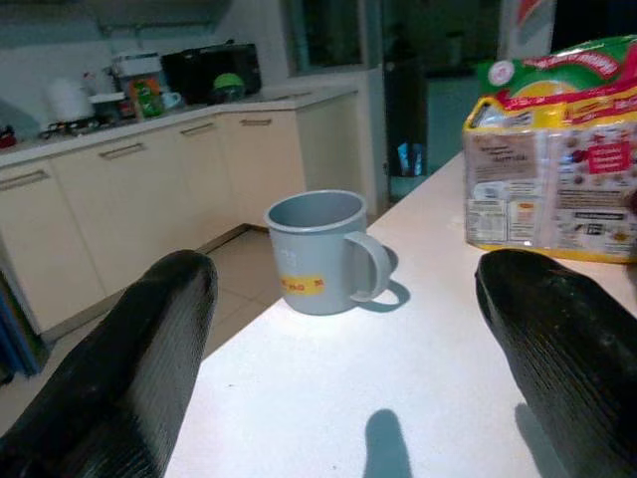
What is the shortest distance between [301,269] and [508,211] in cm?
18.8

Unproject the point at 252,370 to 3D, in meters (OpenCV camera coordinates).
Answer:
(-0.045, 0.092, 0.271)

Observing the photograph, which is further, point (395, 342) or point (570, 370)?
point (395, 342)

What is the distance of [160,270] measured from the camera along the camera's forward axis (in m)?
0.08

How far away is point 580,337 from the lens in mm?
64

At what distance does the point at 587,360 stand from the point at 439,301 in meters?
0.26

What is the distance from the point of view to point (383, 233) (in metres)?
0.43

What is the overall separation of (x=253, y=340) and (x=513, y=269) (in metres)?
0.24

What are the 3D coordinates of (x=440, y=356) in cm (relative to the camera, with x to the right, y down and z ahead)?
(7.8, 7.9, 26.1)

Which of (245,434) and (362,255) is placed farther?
(362,255)

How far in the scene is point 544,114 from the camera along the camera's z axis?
32.5 cm

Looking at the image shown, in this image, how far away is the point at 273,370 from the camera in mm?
268

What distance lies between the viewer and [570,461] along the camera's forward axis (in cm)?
7.1

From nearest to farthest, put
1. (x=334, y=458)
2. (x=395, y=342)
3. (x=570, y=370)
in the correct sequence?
(x=570, y=370)
(x=334, y=458)
(x=395, y=342)

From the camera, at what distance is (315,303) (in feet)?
1.01

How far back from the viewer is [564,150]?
1.000 ft

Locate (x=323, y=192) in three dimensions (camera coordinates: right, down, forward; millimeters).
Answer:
(4, -34, 343)

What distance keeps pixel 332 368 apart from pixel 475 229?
0.20m

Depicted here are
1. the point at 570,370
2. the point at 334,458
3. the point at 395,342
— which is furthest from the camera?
the point at 395,342

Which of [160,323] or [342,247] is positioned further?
[342,247]

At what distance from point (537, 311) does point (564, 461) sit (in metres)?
0.03

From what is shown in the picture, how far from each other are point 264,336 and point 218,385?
0.05m

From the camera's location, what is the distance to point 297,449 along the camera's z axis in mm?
212
